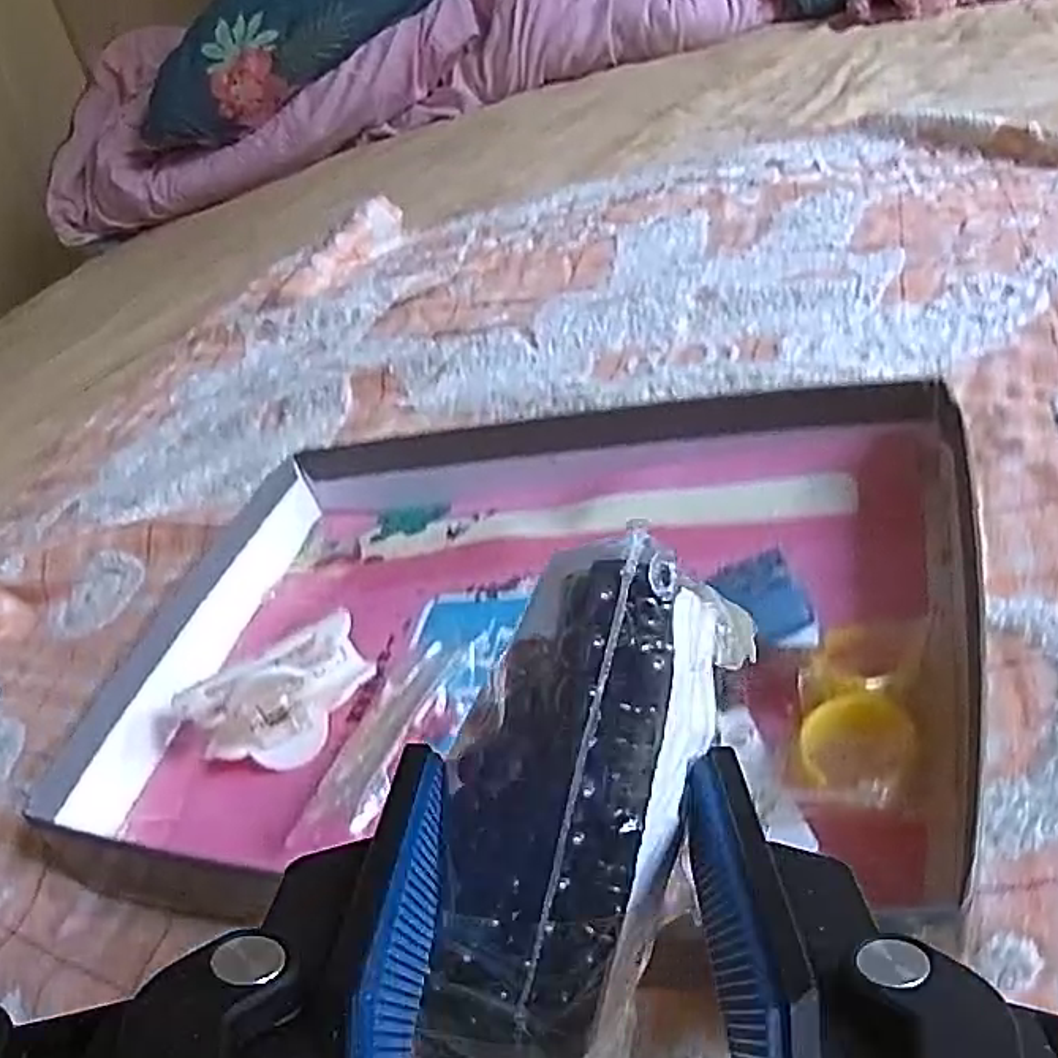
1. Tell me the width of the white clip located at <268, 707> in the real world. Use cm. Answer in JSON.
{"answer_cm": 4.2}
